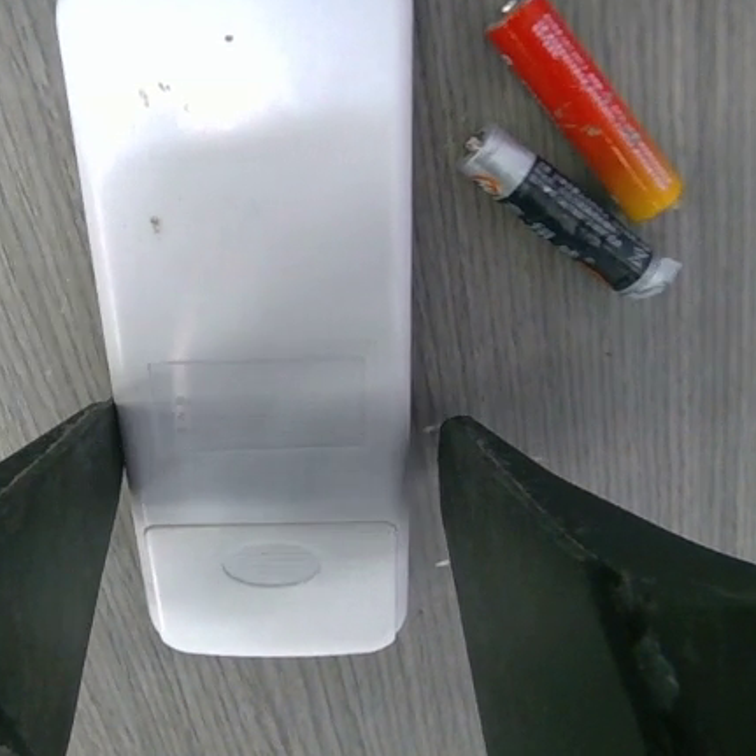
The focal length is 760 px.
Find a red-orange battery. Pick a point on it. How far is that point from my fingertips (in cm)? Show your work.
Where the fingertips would meet: at (278, 423), depth: about 14.9 cm
Red-orange battery: at (549, 62), depth: about 11.9 cm
Forward = object depth - fingertip depth = 11.9 - 14.9 = -3.0 cm
Right of the fingertips: about 4.3 cm
Down from the fingertips: about -6.0 cm
Distance = sqrt(forward^2 + right^2 + down^2) = sqrt((-3.0)^2 + 4.3^2 + (-6.0)^2) = 8.0 cm
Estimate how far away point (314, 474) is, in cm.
14.0
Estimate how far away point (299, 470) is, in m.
0.140
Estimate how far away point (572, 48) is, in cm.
11.9
